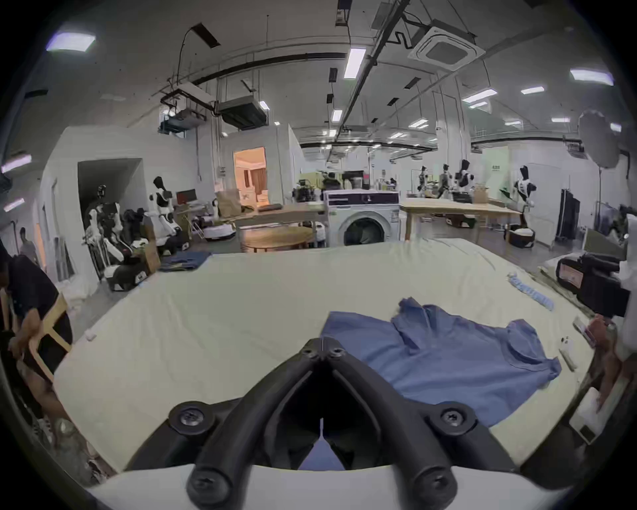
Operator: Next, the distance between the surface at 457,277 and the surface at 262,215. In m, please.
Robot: The 3D distance between the surface at 457,277 and the surface at 262,215 comes to 1.38 meters.
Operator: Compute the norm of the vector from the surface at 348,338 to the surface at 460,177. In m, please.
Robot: A straight line from the surface at 348,338 to the surface at 460,177 would be 4.58 meters long.
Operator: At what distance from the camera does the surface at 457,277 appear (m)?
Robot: From the viewpoint of this photo, the surface at 457,277 is 0.63 meters away.
